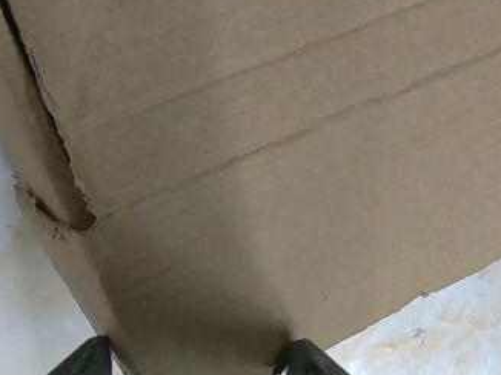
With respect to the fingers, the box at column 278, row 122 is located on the right.
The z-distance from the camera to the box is 0.13 meters.
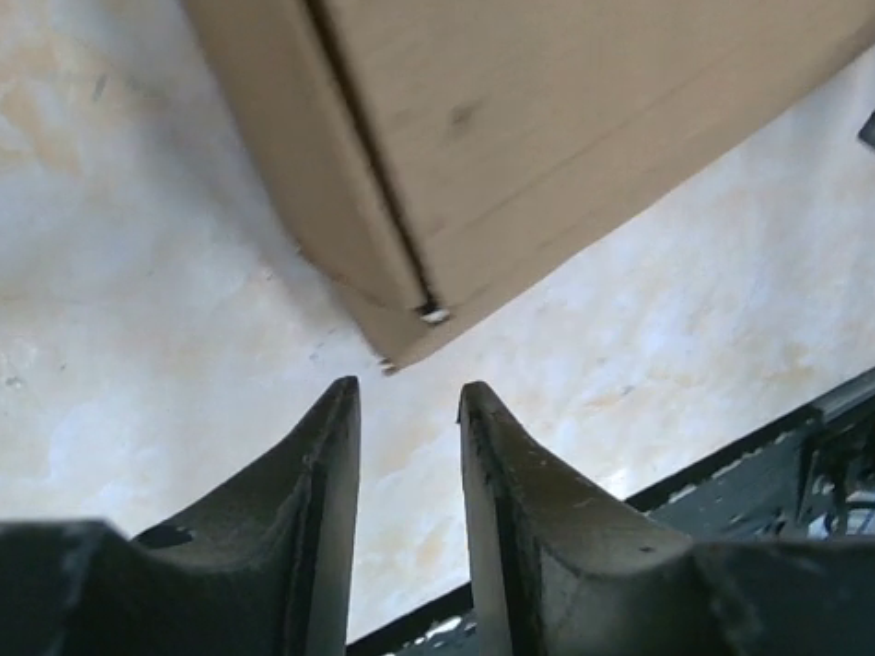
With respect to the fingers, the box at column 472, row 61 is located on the right.
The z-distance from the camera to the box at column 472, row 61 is 0.15 meters.
